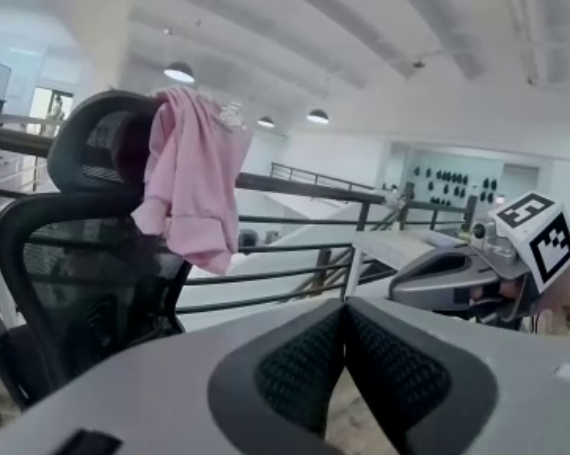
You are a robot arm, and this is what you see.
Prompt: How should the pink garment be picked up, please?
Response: Pinch a fold gently and lift slowly.

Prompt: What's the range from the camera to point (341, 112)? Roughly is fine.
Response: about 563 cm

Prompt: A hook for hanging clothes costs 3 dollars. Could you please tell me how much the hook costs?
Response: The hook costs 3 dollars.

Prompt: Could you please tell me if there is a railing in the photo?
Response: Yes, there is.

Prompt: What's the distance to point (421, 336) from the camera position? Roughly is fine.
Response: about 7 cm

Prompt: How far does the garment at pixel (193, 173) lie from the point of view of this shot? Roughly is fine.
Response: about 33 cm

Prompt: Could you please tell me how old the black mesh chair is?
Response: I'm sorry, but I can't tell the chair's age from a photo.

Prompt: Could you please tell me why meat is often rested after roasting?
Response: Resting helps the meat keep its juices when it is sliced.

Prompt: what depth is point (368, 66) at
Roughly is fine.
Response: about 436 cm

